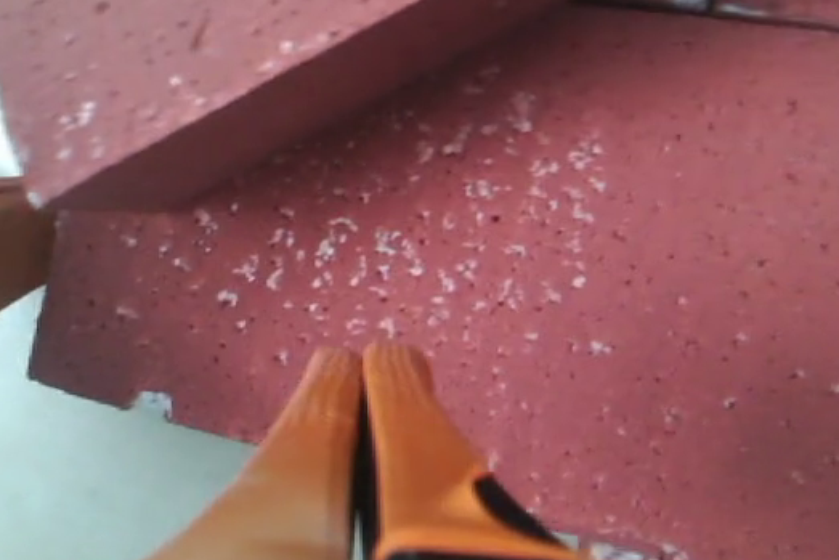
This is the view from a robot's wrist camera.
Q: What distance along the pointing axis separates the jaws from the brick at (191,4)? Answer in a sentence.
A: The along-axis distance from the fingertips to the brick at (191,4) works out to 5.7cm.
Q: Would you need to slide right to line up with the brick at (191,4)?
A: no
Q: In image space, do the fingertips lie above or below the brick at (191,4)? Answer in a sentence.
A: The fingertips appear below the brick at (191,4) in the camera image.
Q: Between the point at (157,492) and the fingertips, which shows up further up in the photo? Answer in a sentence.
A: The fingertips are further up in the photo.
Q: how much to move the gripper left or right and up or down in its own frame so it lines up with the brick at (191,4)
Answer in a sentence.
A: The sideways and vertical offset from the gripper's axis to the brick at (191,4) is 3.4cm to the left and 5.3cm up.
